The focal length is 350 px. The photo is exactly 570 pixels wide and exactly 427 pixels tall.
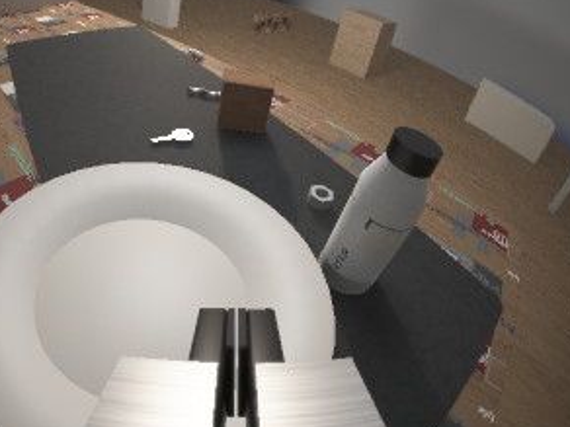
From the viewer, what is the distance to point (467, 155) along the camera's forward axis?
2097mm

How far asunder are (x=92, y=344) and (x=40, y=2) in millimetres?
837

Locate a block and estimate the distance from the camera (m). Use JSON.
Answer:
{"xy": [244, 102], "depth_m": 0.322}

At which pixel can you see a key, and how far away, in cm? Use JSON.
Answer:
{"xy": [176, 137], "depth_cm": 30.5}

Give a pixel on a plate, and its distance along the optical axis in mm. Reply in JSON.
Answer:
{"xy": [120, 293], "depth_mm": 182}

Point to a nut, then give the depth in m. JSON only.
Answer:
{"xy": [317, 201], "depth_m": 0.284}

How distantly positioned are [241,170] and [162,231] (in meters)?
0.101

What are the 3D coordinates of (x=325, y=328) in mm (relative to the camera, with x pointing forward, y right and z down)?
(190, 24, 65)

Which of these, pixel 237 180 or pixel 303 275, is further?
pixel 237 180

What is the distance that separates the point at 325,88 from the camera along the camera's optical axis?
88.30 inches

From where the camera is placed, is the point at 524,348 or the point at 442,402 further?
the point at 524,348

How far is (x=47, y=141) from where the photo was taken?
0.845 feet

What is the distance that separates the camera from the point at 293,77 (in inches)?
89.19

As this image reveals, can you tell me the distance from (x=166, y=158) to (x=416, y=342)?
0.245 m

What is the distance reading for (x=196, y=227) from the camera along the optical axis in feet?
0.765

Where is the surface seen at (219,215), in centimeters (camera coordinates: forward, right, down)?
(24.0, -4.5, 0.2)

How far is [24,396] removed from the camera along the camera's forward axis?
0.377 ft

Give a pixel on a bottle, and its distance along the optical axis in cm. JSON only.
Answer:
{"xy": [379, 211], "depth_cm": 18.5}

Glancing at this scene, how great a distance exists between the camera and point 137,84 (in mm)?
370

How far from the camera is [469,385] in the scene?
0.199 m

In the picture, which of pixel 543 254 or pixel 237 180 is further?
pixel 543 254

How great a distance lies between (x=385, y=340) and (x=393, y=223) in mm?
82
